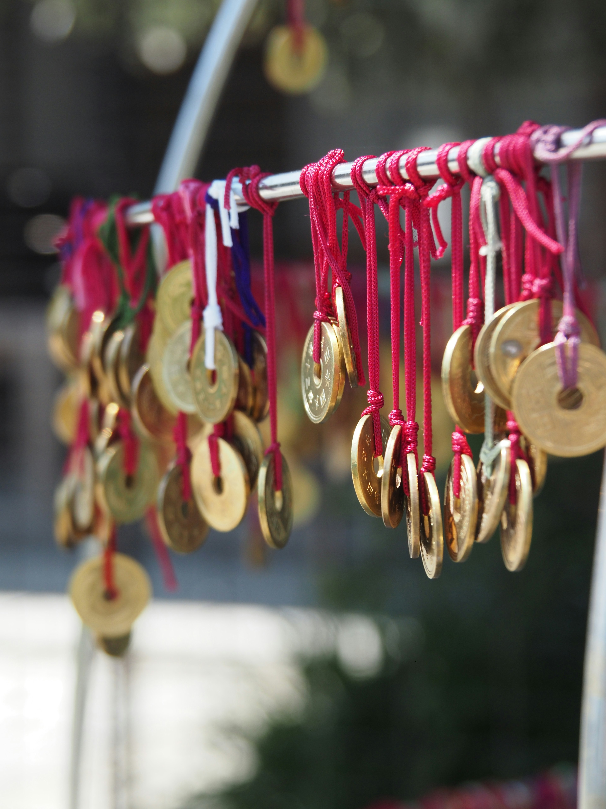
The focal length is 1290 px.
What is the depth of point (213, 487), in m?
0.326
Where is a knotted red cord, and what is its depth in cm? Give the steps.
Position in the image: (457, 281)
Edges: (448, 143), (460, 495)
Size in the image = √((460 − 448)² + (495 − 143)²) = 352 px
True size ≈ 7.3 cm
Depth = focal length × true size / size in the image = 1290 × 7.3 / 352 = 26.8 cm
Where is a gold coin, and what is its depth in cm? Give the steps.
Position in the image: (518, 520)
Edges: (512, 570), (524, 460)
Size in the image = √((524 − 512)² + (570 − 460)²) = 111 px
True size ≈ 2.3 cm
Depth = focal length × true size / size in the image = 1290 × 2.3 / 111 = 26.7 cm
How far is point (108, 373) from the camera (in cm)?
36.0
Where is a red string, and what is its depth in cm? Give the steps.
Position in the image: (371, 294)
Edges: (366, 155), (376, 456)
Size in the image = √((376 − 366)² + (456 − 155)²) = 301 px
True size ≈ 6.4 cm
Depth = focal length × true size / size in the image = 1290 × 6.4 / 301 = 27.4 cm
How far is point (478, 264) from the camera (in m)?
0.272
